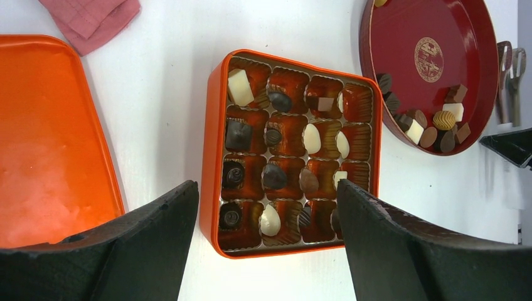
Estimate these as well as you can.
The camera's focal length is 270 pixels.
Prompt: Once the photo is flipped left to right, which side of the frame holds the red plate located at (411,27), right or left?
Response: left

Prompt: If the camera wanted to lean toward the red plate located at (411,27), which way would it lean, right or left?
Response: right

